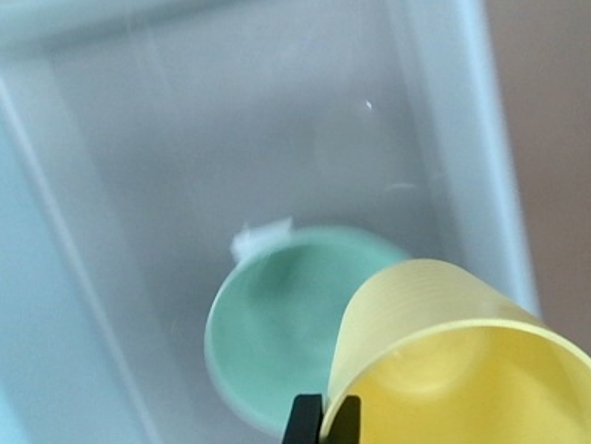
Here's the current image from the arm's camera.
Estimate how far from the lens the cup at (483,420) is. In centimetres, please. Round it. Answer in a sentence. The cup at (483,420) sits about 21 centimeters away.
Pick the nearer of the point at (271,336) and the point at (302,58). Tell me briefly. Should be the point at (302,58).
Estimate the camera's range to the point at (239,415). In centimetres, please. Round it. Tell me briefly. Maybe 39 centimeters.
